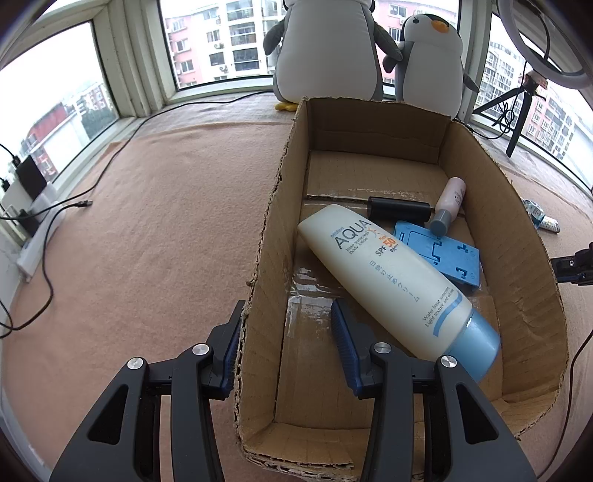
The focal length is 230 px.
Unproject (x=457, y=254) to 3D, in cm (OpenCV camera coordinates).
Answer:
(12.2, 0.6, 13.7)

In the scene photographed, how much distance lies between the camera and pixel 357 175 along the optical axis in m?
0.198

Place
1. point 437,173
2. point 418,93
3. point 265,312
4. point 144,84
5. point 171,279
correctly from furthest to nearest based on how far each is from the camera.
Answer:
point 144,84 → point 418,93 → point 437,173 → point 171,279 → point 265,312

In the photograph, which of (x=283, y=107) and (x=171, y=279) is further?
(x=283, y=107)

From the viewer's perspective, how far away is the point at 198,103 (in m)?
0.388

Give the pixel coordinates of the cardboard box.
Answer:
[519,237]

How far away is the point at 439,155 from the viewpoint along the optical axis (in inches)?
8.08

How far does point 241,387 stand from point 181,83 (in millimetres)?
625

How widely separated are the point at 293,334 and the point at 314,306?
0.069ft

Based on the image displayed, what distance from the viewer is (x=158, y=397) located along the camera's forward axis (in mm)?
61

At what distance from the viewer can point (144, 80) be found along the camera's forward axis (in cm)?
33.4

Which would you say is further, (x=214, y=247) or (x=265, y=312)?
(x=214, y=247)

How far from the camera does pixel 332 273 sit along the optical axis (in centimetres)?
12.7

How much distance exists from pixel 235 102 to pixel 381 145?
11.93 inches

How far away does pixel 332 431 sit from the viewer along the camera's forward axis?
86 millimetres

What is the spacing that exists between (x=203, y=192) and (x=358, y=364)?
19.5 cm

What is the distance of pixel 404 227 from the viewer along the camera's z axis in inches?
6.18

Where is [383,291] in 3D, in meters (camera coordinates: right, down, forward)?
(0.045, 0.023, 0.106)
